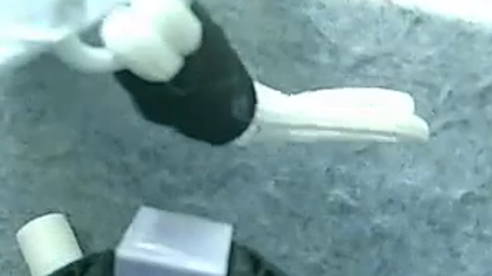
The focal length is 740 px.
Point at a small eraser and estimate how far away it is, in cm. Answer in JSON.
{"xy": [47, 242], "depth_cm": 27.0}
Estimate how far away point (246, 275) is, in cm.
11.9
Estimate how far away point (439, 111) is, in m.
0.246
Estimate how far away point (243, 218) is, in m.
0.263
